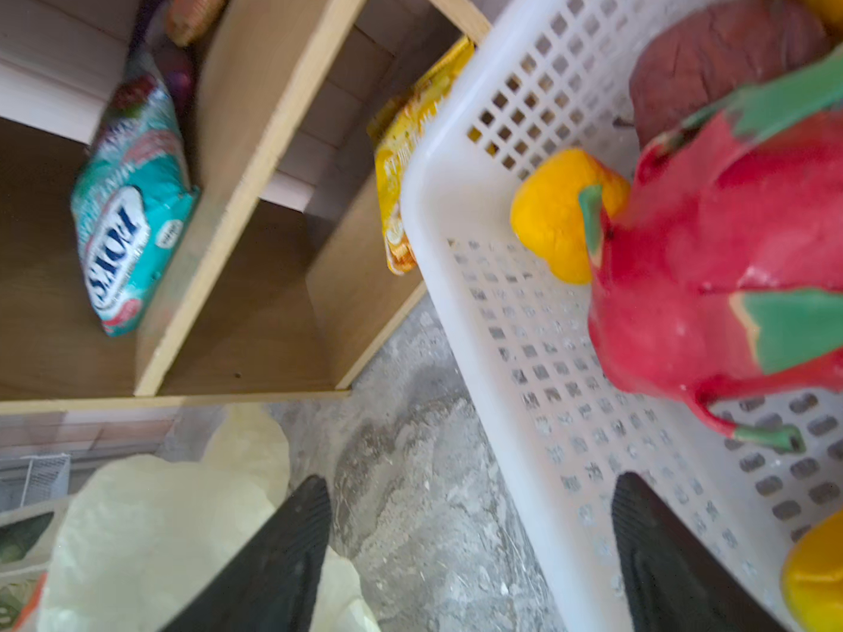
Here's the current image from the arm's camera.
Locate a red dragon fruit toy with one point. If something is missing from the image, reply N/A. (761, 252)
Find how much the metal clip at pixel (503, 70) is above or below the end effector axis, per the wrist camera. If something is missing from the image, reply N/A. N/A
